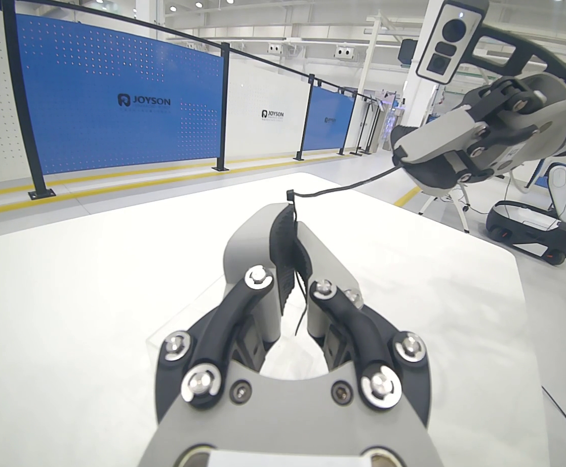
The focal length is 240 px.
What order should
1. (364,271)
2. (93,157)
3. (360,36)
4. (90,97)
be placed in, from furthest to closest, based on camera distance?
(360,36) > (93,157) > (90,97) > (364,271)

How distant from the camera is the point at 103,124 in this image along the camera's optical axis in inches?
66.58

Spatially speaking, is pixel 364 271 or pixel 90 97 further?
pixel 90 97

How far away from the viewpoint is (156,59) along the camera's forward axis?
1.74 m

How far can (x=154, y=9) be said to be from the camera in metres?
3.97

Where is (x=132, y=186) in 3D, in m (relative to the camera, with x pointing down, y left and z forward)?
(-0.389, 1.239, 1.978)

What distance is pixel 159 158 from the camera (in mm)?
2131

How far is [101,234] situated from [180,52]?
215.6cm

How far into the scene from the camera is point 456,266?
41.1cm

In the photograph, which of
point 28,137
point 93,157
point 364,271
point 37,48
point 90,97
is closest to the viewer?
point 364,271

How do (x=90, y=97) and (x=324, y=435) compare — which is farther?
(x=90, y=97)

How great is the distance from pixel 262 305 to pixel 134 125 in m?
2.28

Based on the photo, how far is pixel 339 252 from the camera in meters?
0.40

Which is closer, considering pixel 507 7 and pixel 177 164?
pixel 177 164

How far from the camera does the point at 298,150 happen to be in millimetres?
3647

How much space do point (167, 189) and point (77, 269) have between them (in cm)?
198.1

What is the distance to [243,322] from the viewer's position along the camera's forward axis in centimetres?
8.3

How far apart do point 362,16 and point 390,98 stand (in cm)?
172.1

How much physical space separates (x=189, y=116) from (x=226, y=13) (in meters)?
4.52

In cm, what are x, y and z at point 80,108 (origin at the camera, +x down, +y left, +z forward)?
(-83.2, 136.2, 154.3)

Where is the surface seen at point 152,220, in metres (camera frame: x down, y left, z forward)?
(-0.021, 0.216, 0.401)

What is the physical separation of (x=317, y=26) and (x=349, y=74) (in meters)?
1.19

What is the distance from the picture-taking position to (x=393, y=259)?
0.41 m
